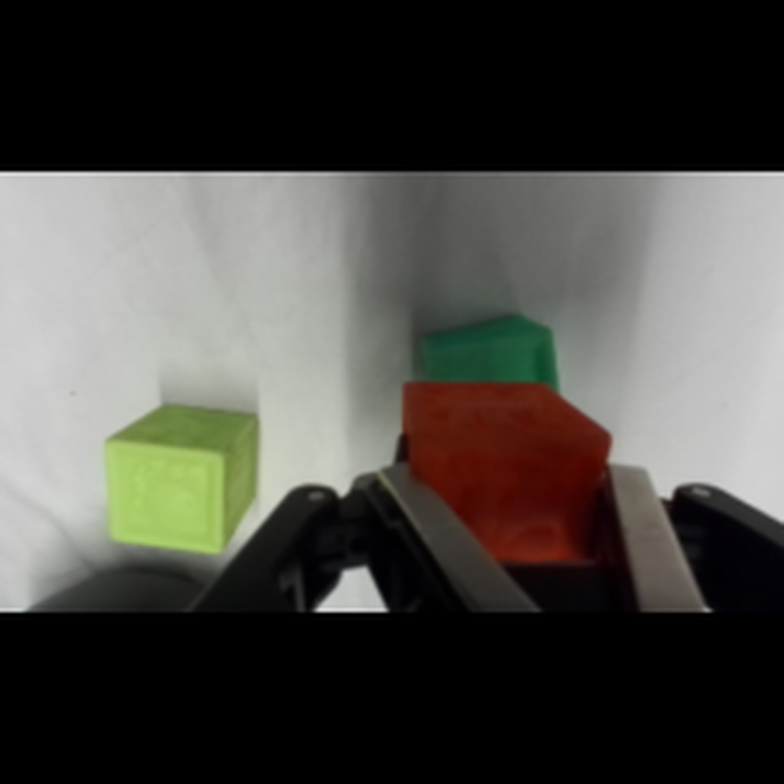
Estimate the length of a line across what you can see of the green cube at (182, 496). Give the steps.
Actual size ≈ 7.2 cm
Opposite edges: (182, 407), (182, 547)
Apparent size = 547 - 407 = 140 px
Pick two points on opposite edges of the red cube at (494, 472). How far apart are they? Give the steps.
Actual size ≈ 5.0 cm
Opposite edges: (415, 470), (600, 476)
Apparent size = sqrt((600 - 415)^2 + (476 - 470)^2) = 185 px
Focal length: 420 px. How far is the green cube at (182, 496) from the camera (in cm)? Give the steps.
Depth = focal length * actual size / apparent size = 420 * 7.2 / 140 = 21.6 cm
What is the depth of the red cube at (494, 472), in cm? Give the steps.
Depth = focal length * actual size / apparent size = 420 * 5.0 / 185 = 11.4 cm
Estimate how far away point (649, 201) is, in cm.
20.7
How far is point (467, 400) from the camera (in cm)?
13.8
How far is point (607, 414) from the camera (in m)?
0.24
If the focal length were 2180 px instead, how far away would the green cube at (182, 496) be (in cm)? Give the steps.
Depth = focal length * actual size / apparent size = 2180 * 7.2 / 140 = 112.1 cm
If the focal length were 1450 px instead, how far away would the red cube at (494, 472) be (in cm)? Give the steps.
Depth = focal length * actual size / apparent size = 1450 * 5.0 / 185 = 39.2 cm
